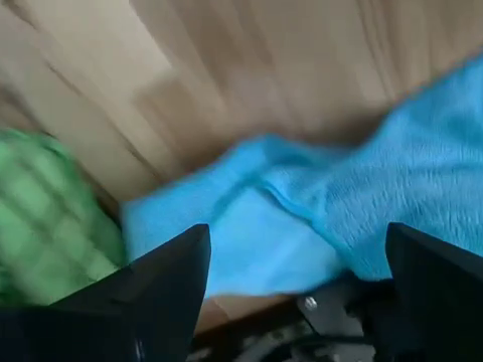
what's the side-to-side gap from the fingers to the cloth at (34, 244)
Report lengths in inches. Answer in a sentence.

With respect to the gripper tips, the lateral displacement of the cloth at (34, 244) is 5.0 inches left.

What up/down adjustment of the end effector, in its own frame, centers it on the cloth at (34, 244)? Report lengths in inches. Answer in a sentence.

In the gripper frame, the cloth at (34, 244)'s up/down displacement from the approach line is 1.2 inches down.

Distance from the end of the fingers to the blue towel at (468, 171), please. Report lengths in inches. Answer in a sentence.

The blue towel at (468, 171) lies roughly 5.8 inches from the fingertips.

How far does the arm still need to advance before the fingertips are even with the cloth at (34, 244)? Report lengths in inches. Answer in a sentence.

Ignoring sideways offset, the cloth at (34, 244) is ahead of the fingertips along the gripper's pointing direction by 1.7 inches.

